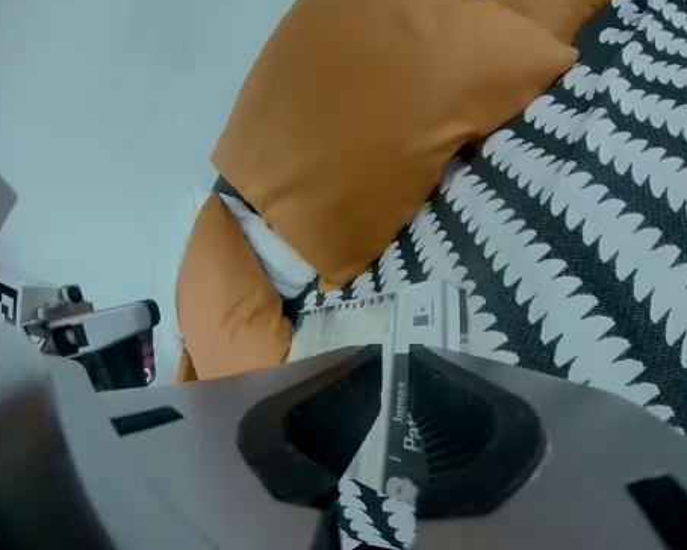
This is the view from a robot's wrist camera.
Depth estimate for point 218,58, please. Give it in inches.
13.5
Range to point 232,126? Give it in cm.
34.8
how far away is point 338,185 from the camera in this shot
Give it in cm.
26.9
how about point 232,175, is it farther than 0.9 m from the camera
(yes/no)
No.
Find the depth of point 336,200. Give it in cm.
28.2
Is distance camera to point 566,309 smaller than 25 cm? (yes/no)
Yes.
